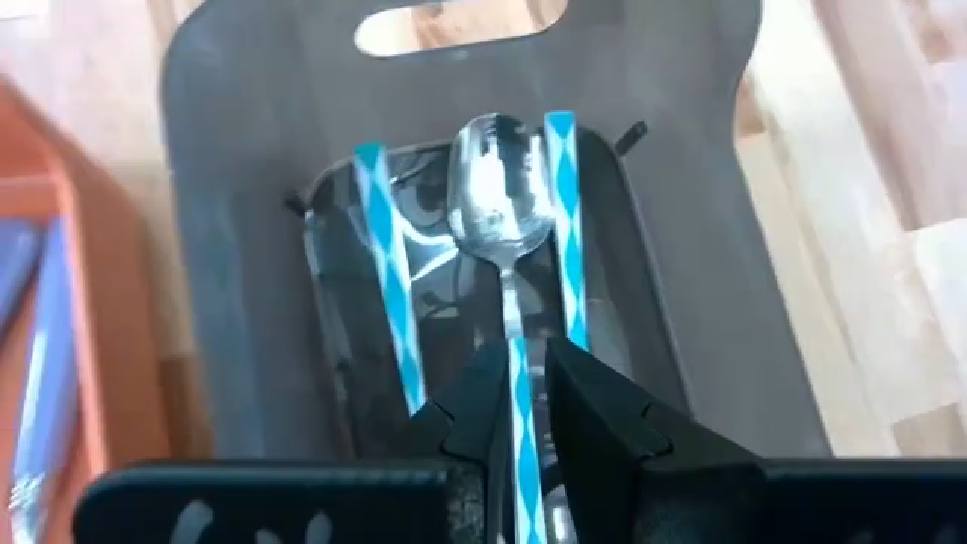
Query: In the left-right direction, how far is the spoon located at [506, 210] from the fingers (millimeters)? Tell me briefly.
Result: 4 mm to the left, roughly.
Query: Is the gripper going to be short of the spoon located at [506, 210] even after moving 70 mm in the direction it points? Write 1 for yes and 0 for no.
Result: 0
